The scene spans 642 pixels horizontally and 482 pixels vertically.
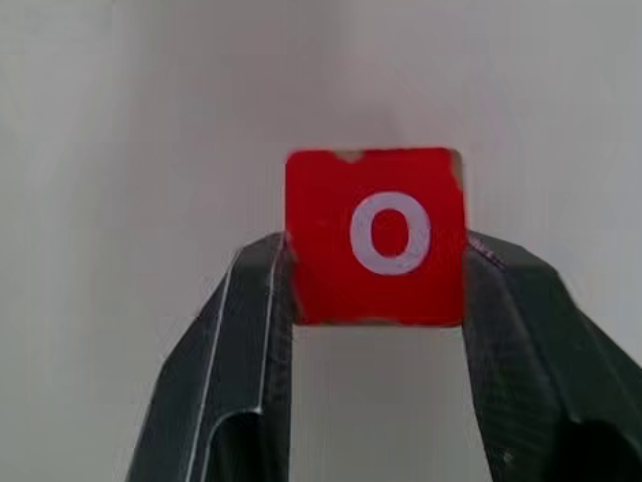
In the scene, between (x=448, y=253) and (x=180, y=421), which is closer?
(x=180, y=421)

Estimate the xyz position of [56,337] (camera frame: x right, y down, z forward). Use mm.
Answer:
(-65, 24, 129)

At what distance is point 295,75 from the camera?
12.3 centimetres

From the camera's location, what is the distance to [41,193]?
127 millimetres

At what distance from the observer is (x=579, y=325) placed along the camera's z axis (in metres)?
0.071

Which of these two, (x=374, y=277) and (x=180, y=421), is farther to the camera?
(x=374, y=277)

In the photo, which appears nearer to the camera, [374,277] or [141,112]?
[374,277]

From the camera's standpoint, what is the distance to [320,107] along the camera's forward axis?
123mm

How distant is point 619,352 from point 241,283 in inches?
1.95

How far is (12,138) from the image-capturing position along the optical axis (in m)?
0.125

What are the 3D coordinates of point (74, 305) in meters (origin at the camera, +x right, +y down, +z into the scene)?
(-0.060, 0.016, 0.128)

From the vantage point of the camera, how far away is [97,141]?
4.93 inches

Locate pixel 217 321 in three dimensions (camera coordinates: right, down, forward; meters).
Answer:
(-0.014, 0.011, 0.072)

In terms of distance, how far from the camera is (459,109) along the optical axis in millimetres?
122

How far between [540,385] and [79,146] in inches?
4.35

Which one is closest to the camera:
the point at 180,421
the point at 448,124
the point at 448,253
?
the point at 180,421

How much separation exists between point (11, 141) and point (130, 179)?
0.032m

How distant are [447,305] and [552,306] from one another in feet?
0.083

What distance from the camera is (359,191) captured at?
0.099m

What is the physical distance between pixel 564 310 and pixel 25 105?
0.123 meters

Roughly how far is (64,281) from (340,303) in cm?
7.3

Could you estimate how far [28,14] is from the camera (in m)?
0.121

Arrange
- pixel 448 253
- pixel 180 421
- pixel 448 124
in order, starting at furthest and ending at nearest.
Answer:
1. pixel 448 124
2. pixel 448 253
3. pixel 180 421
